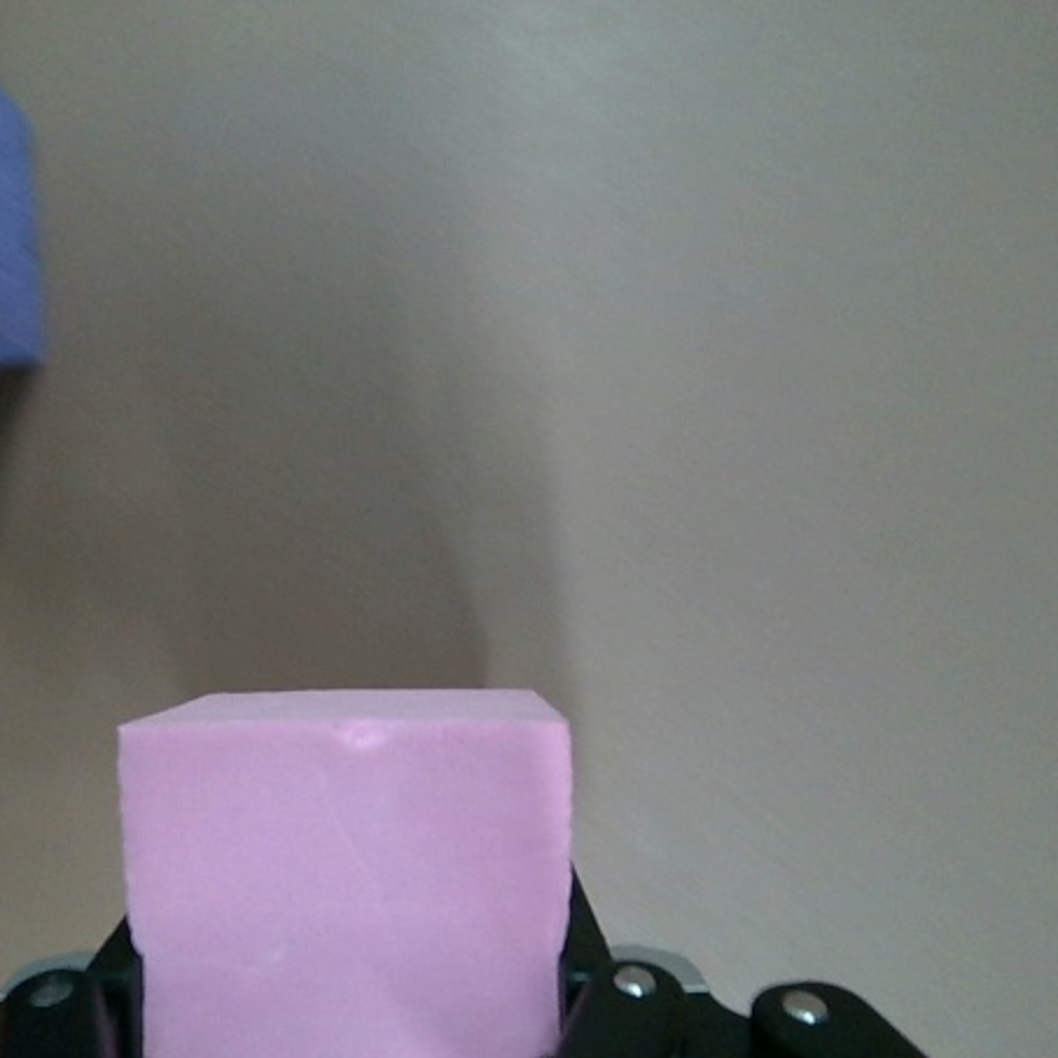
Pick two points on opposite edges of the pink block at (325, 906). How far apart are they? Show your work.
Actual size ~ 5.6 cm
Opposite edges: (129, 906), (566, 906)
Size in pixels = 566 - 129 = 437 px
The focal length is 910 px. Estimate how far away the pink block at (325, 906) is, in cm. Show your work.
Depth = focal length * actual size / size in pixels = 910 * 5.6 / 437 = 11.7 cm
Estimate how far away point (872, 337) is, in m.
0.210
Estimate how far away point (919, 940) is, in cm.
20.3
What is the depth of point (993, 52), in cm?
21.1
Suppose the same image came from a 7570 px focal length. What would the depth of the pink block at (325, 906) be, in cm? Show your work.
Depth = focal length * actual size / size in pixels = 7570 * 5.6 / 437 = 97.0 cm
